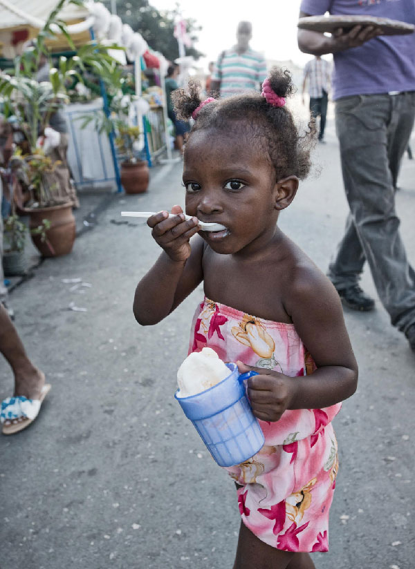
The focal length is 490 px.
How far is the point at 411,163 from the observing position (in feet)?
26.4

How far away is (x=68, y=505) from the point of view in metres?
1.93

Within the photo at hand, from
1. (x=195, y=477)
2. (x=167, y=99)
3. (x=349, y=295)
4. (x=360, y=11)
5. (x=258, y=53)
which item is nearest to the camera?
(x=195, y=477)

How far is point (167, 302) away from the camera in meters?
1.35

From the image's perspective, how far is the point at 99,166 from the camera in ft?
28.0

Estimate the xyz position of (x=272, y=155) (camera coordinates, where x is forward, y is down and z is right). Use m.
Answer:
(1.17, -0.31, 0.15)

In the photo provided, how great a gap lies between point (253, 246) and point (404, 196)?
5.39 metres

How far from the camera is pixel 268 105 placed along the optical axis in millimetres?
1205

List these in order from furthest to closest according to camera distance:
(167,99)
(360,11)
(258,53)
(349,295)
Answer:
(167,99) > (258,53) > (349,295) > (360,11)

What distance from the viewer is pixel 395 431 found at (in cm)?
217

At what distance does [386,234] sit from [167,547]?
1947 mm

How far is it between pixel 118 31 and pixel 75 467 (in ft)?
21.9

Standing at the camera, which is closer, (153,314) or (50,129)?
(153,314)

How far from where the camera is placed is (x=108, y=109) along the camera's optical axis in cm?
745

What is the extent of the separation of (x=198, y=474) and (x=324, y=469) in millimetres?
860

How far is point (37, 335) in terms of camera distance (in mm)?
3373

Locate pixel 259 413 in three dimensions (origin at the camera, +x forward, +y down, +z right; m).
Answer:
(1.05, 0.27, 0.11)

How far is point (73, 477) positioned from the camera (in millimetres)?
2074

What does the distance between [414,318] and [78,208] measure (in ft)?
18.6

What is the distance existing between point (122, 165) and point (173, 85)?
4.07 meters

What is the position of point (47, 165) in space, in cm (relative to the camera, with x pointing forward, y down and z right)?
(489, -118, -158)

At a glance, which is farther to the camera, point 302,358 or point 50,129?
point 50,129
